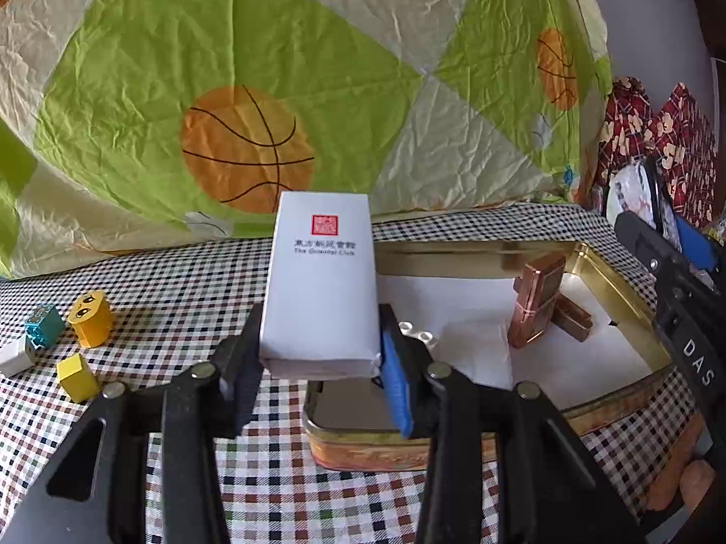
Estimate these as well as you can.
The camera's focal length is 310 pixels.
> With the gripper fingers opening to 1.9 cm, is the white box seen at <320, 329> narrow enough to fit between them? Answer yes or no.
No
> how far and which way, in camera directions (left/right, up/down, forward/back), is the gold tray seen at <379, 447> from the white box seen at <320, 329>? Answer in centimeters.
right by 2.9, down by 7.3 and forward by 2.4
